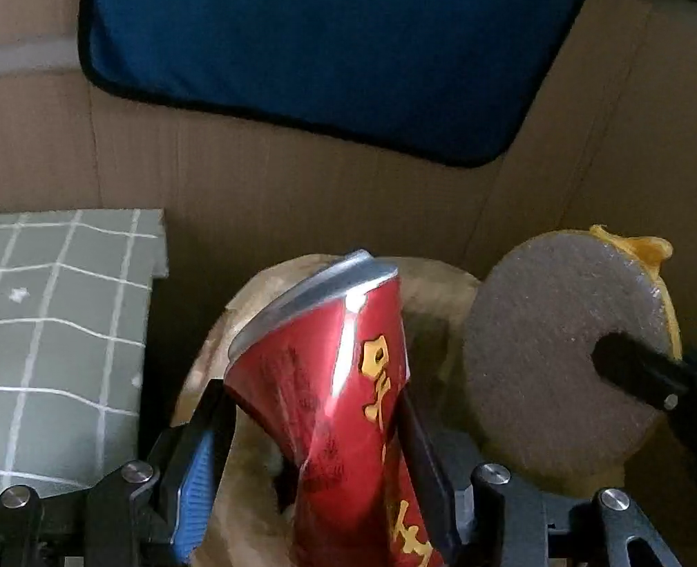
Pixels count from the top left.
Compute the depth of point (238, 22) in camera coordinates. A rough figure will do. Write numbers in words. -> Twenty-three centimetres.
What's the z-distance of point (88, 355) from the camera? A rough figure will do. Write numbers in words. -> Twenty centimetres.
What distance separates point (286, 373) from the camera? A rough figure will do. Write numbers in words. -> Eight centimetres.
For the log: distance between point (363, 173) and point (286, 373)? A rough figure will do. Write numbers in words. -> Twenty-nine centimetres.
